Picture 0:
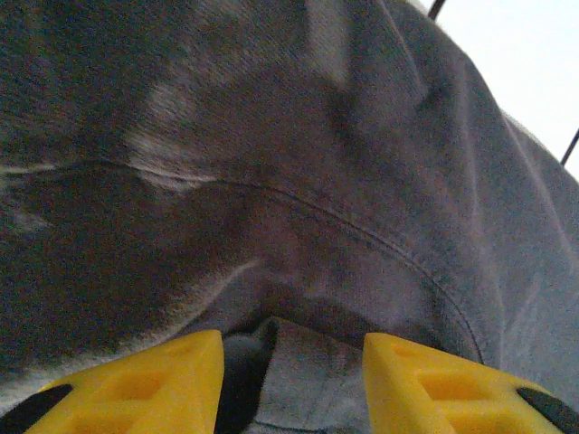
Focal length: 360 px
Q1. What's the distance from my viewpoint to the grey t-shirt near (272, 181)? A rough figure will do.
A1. 97 millimeters

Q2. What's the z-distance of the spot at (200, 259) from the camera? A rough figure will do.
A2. 92 millimeters

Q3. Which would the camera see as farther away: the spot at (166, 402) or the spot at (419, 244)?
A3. The spot at (419, 244)

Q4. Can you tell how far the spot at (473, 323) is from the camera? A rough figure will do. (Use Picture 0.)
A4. 123 millimeters

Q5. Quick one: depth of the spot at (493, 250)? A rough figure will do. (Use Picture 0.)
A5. 134 millimeters

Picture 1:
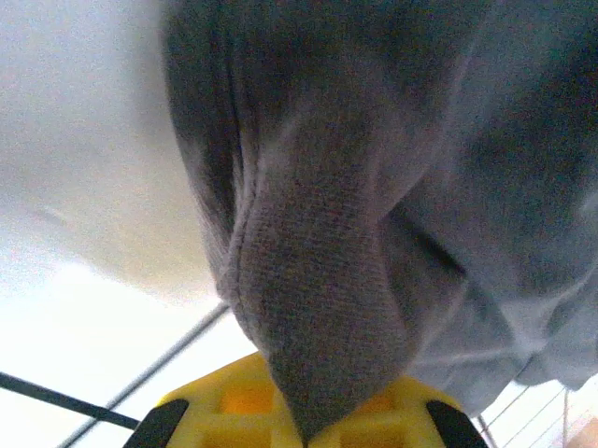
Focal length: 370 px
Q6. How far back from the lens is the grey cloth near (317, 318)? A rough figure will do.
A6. 64 millimeters

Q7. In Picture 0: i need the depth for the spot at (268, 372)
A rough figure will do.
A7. 102 millimeters

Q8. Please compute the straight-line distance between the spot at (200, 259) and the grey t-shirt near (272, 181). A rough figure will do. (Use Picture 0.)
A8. 28 millimeters

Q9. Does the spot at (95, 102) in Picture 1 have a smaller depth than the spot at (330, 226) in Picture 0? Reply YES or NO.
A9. YES

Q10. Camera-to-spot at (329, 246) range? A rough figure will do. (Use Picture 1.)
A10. 67 millimeters

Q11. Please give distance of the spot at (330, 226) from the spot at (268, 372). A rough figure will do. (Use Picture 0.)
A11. 45 millimeters

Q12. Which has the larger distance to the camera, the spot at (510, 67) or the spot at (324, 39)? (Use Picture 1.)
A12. The spot at (510, 67)

